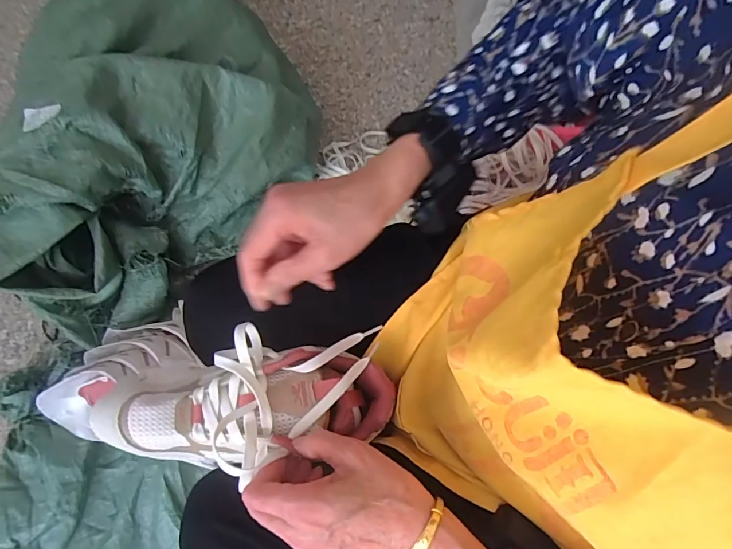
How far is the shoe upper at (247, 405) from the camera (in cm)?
34.8
